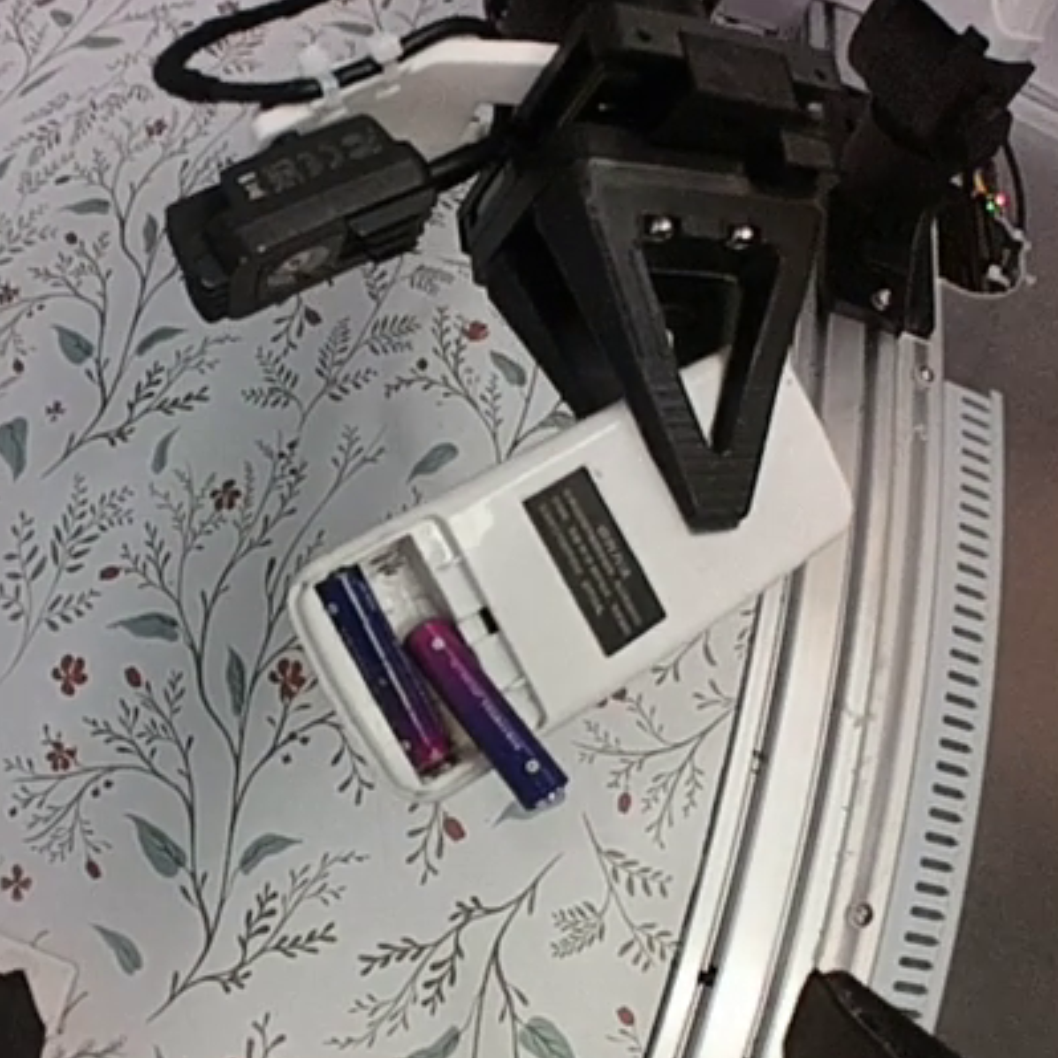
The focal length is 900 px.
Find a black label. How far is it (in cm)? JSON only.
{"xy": [589, 550], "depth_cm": 18.3}
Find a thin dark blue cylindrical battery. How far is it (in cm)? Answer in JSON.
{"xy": [348, 600], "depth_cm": 17.5}
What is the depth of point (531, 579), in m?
0.18
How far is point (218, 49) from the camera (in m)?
0.51
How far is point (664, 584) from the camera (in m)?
0.19
